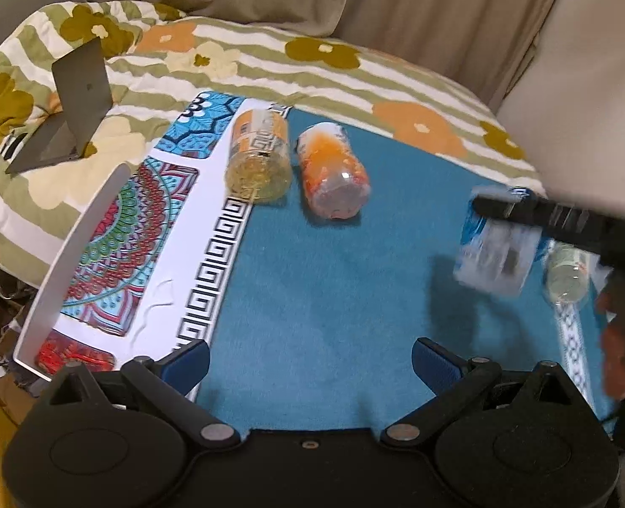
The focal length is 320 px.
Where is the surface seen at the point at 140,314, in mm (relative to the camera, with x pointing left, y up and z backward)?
(133, -45, -214)

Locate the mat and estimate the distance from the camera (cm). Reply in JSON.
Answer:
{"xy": [317, 294], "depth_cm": 26.2}

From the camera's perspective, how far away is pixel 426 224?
1.113 ft

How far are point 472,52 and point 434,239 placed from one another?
1429 mm

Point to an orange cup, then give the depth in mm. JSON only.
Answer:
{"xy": [333, 171], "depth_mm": 266}

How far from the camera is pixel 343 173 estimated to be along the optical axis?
0.871ft

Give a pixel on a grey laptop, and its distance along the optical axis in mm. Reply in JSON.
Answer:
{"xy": [70, 108], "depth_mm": 428}

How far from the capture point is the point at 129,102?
65.9 centimetres

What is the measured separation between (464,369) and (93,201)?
0.276 metres

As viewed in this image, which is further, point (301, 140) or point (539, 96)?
point (539, 96)

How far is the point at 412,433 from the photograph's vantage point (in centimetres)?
5.8

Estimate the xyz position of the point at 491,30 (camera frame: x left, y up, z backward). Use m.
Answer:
(-0.841, 1.071, -1.023)

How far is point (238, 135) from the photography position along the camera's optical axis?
0.272 m

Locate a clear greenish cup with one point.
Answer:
[568, 275]

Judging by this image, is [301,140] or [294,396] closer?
[294,396]

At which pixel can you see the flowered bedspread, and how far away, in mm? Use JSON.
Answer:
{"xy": [359, 82], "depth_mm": 885}

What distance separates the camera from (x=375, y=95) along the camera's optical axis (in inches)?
34.13

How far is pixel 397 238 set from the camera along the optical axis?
1.037ft

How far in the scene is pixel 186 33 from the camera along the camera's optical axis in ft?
2.886

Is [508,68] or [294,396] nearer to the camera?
[294,396]

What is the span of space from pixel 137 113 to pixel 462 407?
0.822 m

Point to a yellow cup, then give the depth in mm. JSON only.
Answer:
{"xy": [260, 154], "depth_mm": 254}

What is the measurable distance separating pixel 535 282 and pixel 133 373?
43.6cm
